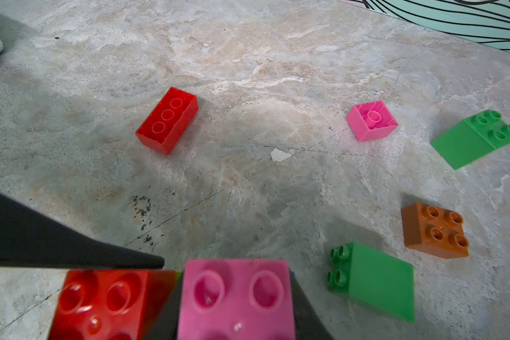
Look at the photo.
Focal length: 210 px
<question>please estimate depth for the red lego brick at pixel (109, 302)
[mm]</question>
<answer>70</answer>
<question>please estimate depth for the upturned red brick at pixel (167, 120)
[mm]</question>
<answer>205</answer>
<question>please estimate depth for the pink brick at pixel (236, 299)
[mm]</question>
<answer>55</answer>
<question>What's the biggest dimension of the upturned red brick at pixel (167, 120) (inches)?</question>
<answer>2.6</answer>
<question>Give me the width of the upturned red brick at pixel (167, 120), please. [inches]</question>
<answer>1.4</answer>
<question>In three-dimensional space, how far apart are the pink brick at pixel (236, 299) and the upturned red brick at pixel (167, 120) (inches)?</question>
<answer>6.9</answer>
